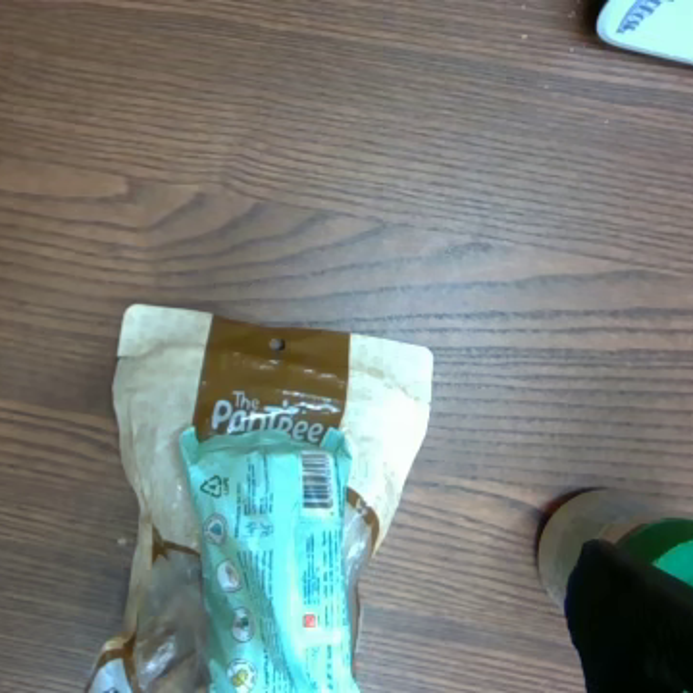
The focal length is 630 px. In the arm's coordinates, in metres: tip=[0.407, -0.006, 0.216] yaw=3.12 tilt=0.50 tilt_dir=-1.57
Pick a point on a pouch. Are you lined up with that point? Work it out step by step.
Pouch: at (280, 385)
Where the gripper would land: (262, 441)
Offset right in the picture ≈ 0.008 m
Offset up in the picture ≈ 0.023 m
Picture right, in the arm's axes = (cos(yaw), sin(yaw)) = (cos(3.12), sin(3.12)) = (-1.000, 0.022)
Picture up, in the arm's axes = (-sin(yaw), cos(yaw)) = (-0.022, -1.000)
Move = offset right × picture right + offset up × picture up = 0.008 × (-1.000, 0.022) + 0.023 × (-0.022, -1.000) = (-0.009, -0.023) m
Goal = tip + move = (0.407, -0.006) + (-0.009, -0.023) = (0.398, -0.029) m
Length of the move = √((-0.009)² + (-0.023)²) = 0.025 m
Lined up (within 0.02 m)? 0.025 ≥ 0.02, so no
